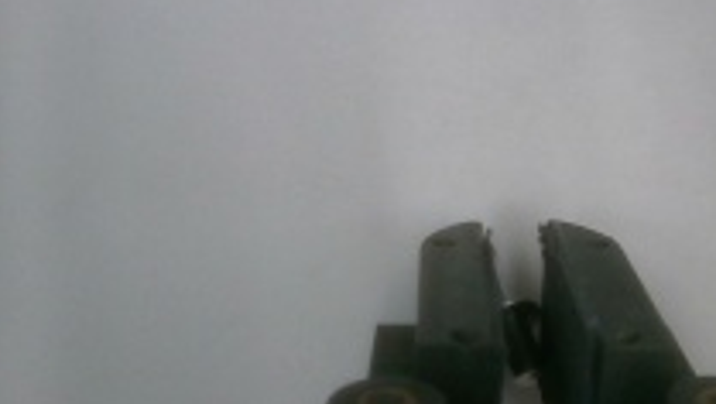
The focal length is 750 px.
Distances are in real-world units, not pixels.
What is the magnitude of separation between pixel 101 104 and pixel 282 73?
23 mm

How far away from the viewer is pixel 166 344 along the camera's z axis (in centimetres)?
9.4

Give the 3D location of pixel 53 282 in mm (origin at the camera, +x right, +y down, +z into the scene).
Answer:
(-38, 10, 97)

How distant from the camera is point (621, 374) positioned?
70 millimetres

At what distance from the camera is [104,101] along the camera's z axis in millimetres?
100

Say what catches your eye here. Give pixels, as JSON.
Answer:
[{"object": "small dark screw", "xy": [515, 337]}]

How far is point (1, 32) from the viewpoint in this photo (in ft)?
0.339

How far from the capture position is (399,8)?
0.098 meters

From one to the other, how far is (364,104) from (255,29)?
17mm

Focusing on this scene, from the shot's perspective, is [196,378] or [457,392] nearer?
[457,392]

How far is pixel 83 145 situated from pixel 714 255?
8.1 centimetres

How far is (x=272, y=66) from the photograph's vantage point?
0.326ft

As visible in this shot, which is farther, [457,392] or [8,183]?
[8,183]

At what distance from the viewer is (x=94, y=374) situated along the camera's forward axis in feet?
0.309

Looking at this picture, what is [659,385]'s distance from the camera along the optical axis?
0.228 ft

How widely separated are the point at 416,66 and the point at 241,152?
0.025 metres

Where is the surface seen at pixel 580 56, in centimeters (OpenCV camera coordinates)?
(2.9, -1.9, 9.4)
